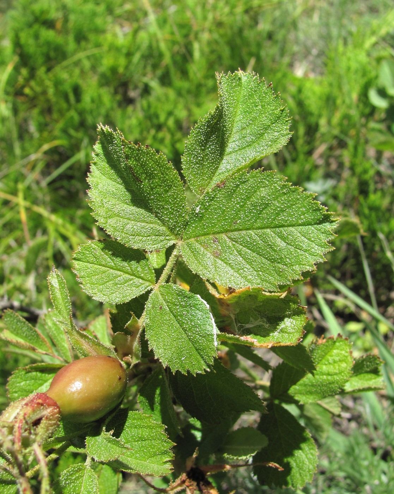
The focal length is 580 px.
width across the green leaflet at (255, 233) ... 2.2 cm
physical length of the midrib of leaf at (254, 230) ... 2.7 cm
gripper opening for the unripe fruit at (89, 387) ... 1.3 cm
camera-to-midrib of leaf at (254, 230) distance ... 10.9 cm
